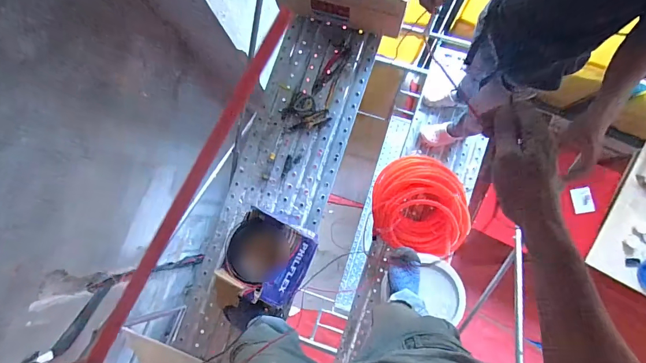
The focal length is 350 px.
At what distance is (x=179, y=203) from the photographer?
45.8 cm

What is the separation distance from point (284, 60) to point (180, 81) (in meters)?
1.216

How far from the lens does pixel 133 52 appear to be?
6.867 ft

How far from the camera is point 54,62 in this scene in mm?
1684

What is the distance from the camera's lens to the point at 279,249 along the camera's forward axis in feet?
4.072

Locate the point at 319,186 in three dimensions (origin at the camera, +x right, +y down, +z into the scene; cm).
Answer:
(-1.3, 2.2, 139.5)

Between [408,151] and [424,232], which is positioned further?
[408,151]

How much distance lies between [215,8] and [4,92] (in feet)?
3.319

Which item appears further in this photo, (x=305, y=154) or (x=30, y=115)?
(x=30, y=115)

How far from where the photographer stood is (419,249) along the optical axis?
5.160 ft

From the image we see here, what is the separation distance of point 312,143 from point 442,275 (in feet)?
2.332

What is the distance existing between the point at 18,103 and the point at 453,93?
78.58 inches

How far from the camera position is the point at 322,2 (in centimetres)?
139.9

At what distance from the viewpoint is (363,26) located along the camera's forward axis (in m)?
1.436

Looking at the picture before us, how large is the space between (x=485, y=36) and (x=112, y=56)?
1921mm

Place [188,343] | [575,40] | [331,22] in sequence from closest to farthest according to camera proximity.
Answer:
[575,40], [188,343], [331,22]

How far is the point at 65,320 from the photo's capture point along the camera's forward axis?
2.049m

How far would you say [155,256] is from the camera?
0.455 metres

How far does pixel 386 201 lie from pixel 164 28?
69.26 inches

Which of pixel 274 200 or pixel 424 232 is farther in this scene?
pixel 424 232

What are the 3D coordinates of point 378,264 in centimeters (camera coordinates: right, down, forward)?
(27.2, 40.9, 174.3)

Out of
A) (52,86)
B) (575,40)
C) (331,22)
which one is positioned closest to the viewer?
(575,40)

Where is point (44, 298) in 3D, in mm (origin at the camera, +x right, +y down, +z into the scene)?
(-1504, 631, 1908)
